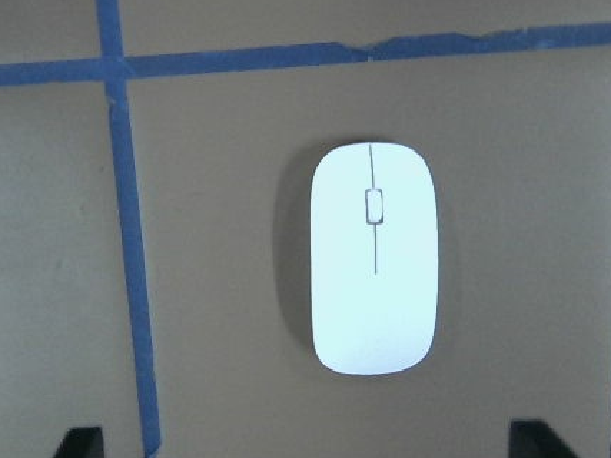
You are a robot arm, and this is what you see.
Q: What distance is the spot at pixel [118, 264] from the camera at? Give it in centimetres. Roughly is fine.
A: Approximately 32 centimetres
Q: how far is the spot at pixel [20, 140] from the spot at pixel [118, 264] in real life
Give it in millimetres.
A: Approximately 74 millimetres
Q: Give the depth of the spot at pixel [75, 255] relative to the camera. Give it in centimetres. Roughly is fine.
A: Approximately 32 centimetres
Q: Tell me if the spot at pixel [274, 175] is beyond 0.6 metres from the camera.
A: No
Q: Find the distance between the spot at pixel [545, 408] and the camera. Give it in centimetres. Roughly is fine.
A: Approximately 35 centimetres
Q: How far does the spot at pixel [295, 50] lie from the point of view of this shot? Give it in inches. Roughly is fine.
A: Approximately 12 inches
